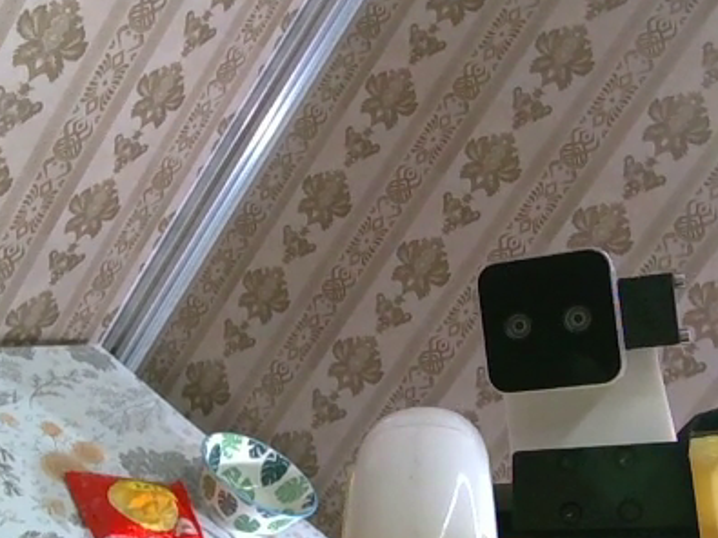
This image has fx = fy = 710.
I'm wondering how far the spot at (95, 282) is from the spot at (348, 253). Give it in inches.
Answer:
~11.2 inches
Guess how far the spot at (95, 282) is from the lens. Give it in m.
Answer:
The depth is 0.816 meters.
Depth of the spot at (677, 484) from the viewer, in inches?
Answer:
It's 7.1 inches away.
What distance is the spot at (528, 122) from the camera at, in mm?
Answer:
About 766 millimeters.
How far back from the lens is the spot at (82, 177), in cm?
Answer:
Approximately 71.3 centimeters.
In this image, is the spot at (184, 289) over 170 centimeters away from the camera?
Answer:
no
